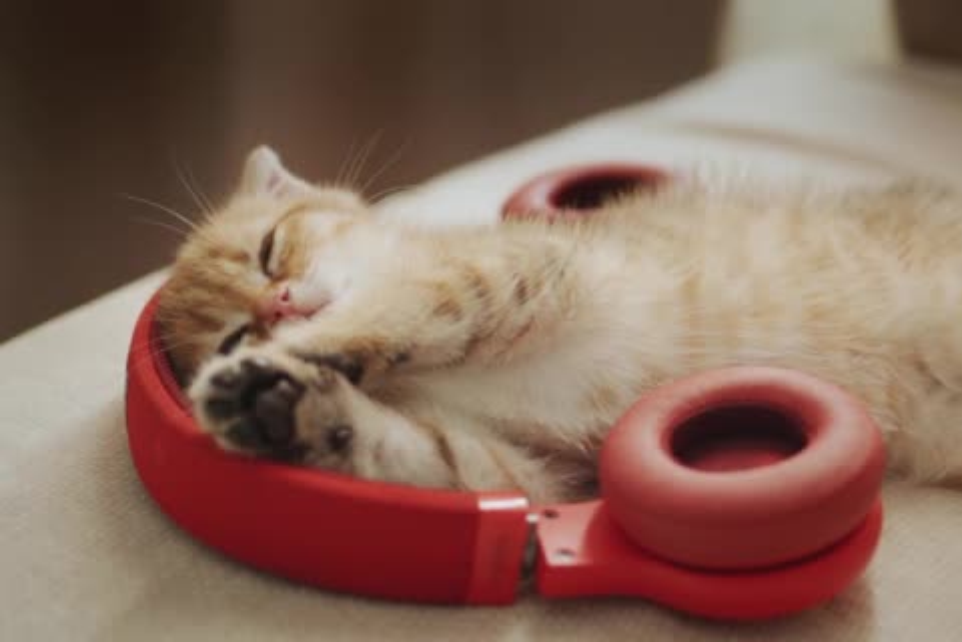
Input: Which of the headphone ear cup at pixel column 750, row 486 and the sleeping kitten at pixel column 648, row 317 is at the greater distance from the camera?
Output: the sleeping kitten
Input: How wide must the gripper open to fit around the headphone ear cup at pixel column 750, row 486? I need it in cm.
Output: Around 6.8cm across.
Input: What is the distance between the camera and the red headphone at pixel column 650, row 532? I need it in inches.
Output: Around 16.5in.
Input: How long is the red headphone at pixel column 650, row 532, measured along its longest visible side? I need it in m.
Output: Roughly 0.180m at its longest.
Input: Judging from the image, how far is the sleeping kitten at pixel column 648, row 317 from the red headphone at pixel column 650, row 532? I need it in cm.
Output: Best guess: 10.3cm.
